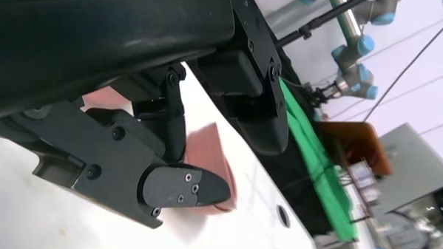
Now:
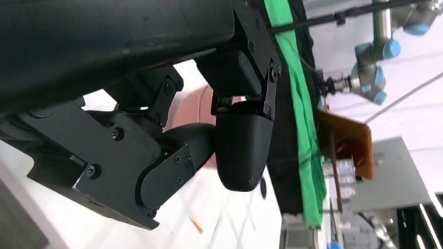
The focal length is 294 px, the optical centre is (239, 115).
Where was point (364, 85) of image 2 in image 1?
[353, 85]
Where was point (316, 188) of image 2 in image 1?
[339, 199]
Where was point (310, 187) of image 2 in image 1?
[332, 200]
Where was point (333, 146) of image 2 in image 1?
[342, 153]
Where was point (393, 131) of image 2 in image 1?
[396, 120]
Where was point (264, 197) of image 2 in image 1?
[287, 225]
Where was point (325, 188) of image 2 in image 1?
[348, 197]
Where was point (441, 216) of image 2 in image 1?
out of view
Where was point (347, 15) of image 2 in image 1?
[311, 28]
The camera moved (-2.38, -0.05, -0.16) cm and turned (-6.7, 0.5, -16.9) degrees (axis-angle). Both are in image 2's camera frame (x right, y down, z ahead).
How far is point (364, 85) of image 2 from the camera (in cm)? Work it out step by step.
Same point in image 1: (353, 85)
Lens distortion: small
Without the rotation = (353, 85) rotated by (6.7, -0.5, 16.9) degrees = (360, 85)
Disparity in x = 360 - 364 = -4 px, too small to triangulate
Estimated depth ≈ 134.7 cm
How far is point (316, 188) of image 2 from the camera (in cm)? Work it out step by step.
Same point in image 1: (339, 199)
Lens distortion: small
Without the rotation = (339, 199) rotated by (6.7, -0.5, 16.9) degrees = (310, 187)
Disparity in x = 310 - 316 = -6 px, too small to triangulate
Estimated depth ≈ 108.5 cm
